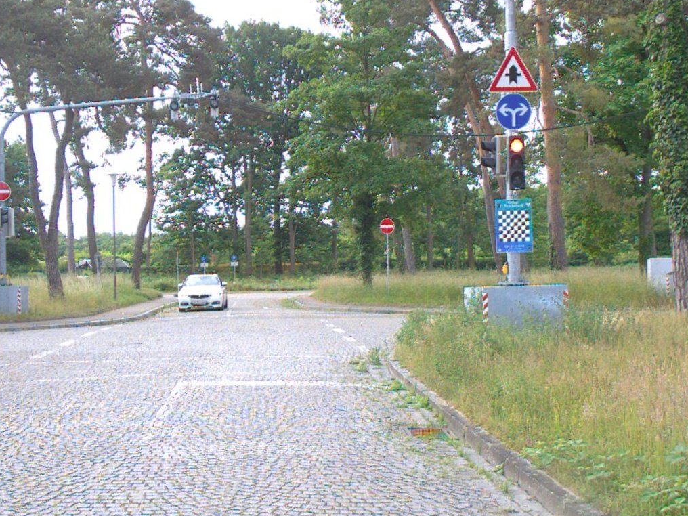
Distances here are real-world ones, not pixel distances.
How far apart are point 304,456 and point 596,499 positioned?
271 centimetres

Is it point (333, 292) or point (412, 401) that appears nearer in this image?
point (412, 401)

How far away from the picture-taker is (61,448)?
9.30 m

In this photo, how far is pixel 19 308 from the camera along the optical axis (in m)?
34.1

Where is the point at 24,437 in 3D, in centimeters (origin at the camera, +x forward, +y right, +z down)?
(1022, -303, 163)

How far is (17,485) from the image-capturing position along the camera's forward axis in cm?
779

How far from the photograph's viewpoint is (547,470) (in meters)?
8.33

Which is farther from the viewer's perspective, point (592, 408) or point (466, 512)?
point (592, 408)

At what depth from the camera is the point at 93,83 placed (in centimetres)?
4123

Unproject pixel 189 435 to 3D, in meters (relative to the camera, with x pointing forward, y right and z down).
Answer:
(10.01, -1.43, 1.56)

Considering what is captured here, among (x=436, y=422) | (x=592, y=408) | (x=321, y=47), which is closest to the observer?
(x=592, y=408)

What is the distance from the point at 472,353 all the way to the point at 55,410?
5222 mm

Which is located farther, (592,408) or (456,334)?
(456,334)

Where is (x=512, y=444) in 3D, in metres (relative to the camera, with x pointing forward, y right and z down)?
(9.37, 1.43, 1.52)

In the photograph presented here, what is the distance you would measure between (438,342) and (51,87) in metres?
24.5

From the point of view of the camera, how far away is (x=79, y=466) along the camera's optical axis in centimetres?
839

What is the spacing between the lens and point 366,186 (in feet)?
149

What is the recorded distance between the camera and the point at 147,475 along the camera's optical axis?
8.04 metres

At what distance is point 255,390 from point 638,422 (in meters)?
7.06

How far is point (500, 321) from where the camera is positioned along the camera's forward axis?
56.3ft

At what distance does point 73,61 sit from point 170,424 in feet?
97.4

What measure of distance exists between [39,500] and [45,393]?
7375 mm

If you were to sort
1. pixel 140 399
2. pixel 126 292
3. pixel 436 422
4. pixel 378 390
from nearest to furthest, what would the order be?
pixel 436 422
pixel 140 399
pixel 378 390
pixel 126 292
